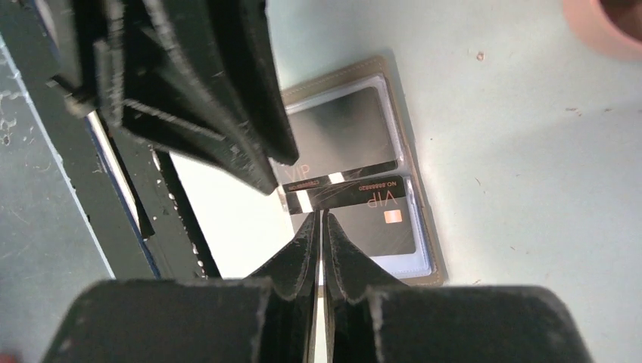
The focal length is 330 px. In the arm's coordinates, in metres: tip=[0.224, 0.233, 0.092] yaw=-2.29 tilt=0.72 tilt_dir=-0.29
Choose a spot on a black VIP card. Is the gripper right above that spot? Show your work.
Black VIP card: at (356, 195)
Going straight down, the gripper lands at: (360, 179)
Error right in the image ≈ -0.002 m
Error up in the image ≈ -0.011 m
Image right, in the arm's axes = (cos(yaw), sin(yaw)) = (cos(-2.29), sin(-2.29)) = (-0.659, -0.752)
Image up, in the arm's axes = (-sin(yaw), cos(yaw)) = (0.752, -0.659)
Move = error right · image right + error up · image up = -0.002 · (-0.659, -0.752) + (-0.011) · (0.752, -0.659) = (-0.007, 0.009) m
Goal = tip + move = (0.224, 0.233) + (-0.007, 0.009) = (0.217, 0.242) m
Length of the move = √((-0.007)² + 0.009²) = 0.011 m
Lined up (within 0.02 m)? 0.011 < 0.02, so yes
